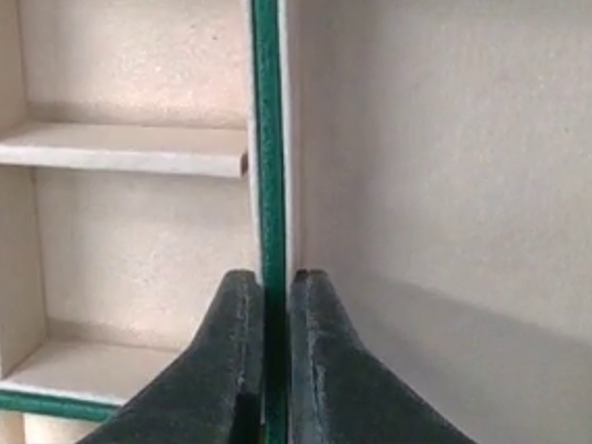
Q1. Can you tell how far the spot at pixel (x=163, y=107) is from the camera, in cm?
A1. 14.2 cm

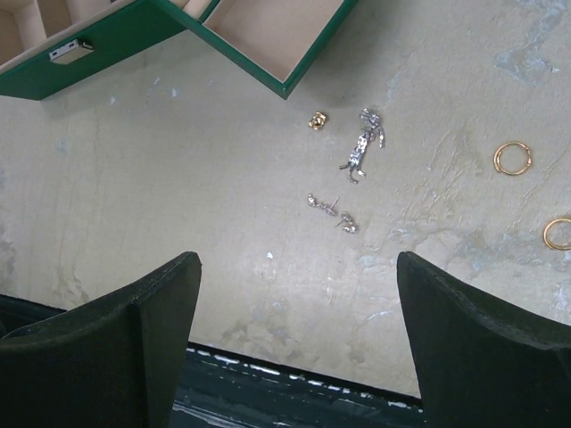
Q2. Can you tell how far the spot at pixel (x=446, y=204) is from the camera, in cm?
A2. 26.7 cm

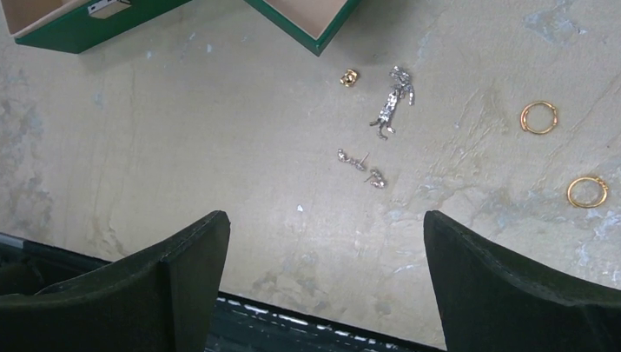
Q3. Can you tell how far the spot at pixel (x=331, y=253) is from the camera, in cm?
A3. 32.2 cm

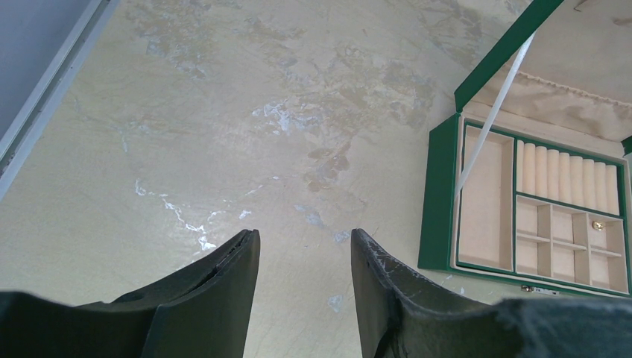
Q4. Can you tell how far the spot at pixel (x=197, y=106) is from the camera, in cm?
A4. 35.3 cm

